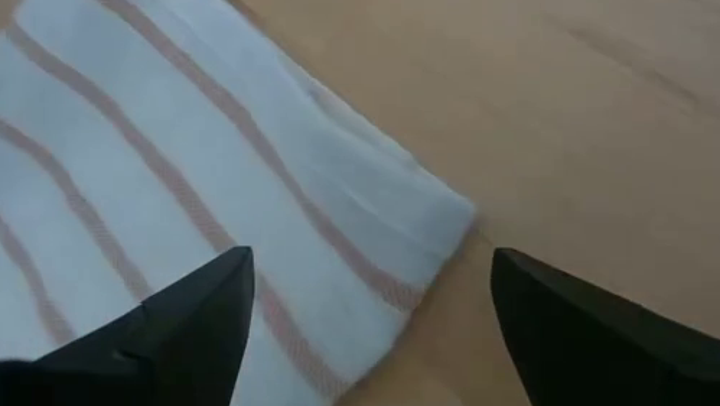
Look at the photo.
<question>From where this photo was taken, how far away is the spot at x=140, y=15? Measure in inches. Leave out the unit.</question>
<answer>6.6</answer>
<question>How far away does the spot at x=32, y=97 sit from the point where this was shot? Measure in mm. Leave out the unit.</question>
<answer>180</answer>
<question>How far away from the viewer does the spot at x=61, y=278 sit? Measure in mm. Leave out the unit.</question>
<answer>163</answer>
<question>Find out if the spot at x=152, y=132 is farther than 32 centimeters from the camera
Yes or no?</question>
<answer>No</answer>
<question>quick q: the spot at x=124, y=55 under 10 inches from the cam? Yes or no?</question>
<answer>Yes</answer>
